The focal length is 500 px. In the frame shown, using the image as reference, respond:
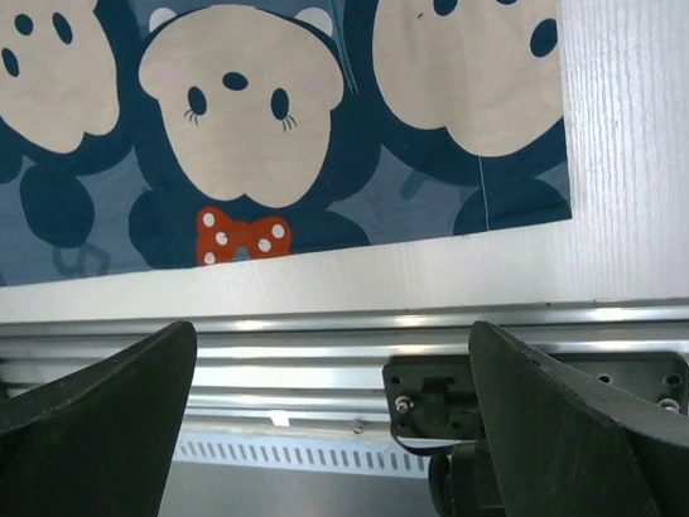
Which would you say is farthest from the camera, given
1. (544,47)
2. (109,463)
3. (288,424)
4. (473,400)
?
(288,424)

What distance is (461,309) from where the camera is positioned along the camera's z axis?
1.124 feet

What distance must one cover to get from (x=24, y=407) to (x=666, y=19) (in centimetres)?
30.9

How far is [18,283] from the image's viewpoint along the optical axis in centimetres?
44.2

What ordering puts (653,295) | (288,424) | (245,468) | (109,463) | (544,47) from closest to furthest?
(109,463)
(544,47)
(653,295)
(288,424)
(245,468)

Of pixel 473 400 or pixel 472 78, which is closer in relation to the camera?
pixel 472 78

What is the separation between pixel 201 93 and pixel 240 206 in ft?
0.260

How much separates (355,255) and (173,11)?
195 mm

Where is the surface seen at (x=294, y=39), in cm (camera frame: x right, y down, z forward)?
(-3.0, -13.2, 29.7)

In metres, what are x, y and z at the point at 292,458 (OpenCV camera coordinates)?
(-0.047, 0.178, 0.439)

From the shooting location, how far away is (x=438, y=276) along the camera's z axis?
33.6 centimetres

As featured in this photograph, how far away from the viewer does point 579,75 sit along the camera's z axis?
10.51 inches

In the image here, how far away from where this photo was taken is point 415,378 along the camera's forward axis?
0.370 metres

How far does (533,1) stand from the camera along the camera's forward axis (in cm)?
25.8

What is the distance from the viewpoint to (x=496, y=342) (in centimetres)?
12.5

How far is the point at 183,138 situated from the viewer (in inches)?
13.45

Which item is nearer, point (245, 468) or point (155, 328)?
point (155, 328)

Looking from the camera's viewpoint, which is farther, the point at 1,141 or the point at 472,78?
the point at 1,141

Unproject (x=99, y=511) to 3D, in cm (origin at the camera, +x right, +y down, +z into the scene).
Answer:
(-4.4, 4.6, 8.8)

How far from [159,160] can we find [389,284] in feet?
0.613

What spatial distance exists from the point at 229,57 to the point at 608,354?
31.4 cm

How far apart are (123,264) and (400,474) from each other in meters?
0.289

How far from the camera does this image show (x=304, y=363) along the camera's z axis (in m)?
0.394
